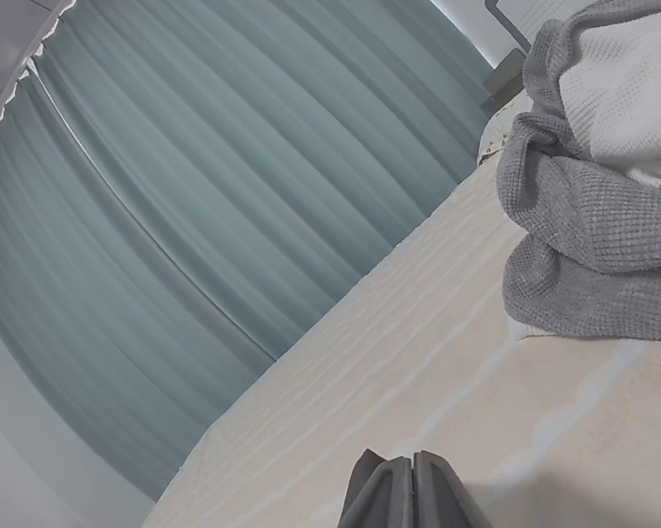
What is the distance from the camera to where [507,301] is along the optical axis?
7.05 inches

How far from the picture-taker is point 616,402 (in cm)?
9.0

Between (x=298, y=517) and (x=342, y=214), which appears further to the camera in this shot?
(x=342, y=214)

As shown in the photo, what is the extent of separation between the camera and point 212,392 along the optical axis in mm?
1606

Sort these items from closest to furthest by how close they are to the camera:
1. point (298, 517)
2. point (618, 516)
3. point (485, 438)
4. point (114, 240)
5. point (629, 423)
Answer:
point (618, 516) → point (629, 423) → point (485, 438) → point (298, 517) → point (114, 240)

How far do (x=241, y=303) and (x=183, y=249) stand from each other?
1.261 ft

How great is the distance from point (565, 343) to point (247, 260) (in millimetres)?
1434

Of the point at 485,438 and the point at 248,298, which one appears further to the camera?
the point at 248,298

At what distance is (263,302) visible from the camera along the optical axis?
4.894ft

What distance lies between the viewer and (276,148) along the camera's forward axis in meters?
1.39

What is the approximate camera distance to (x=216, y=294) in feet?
5.00

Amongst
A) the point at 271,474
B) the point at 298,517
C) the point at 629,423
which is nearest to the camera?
the point at 629,423

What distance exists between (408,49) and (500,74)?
0.43 meters

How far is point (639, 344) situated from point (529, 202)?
11.1 centimetres

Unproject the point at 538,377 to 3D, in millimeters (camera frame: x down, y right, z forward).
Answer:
(62, 112, 141)

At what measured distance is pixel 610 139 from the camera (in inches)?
4.35

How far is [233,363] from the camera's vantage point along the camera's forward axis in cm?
155.7

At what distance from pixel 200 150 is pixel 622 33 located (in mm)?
1584

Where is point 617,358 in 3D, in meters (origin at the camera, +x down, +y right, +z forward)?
(0.043, 0.133, 0.105)

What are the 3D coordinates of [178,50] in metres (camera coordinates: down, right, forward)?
(-1.032, -0.781, 1.366)

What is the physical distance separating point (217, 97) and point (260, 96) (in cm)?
20.7

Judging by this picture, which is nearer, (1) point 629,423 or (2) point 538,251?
(1) point 629,423

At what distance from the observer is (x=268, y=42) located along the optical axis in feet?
4.35
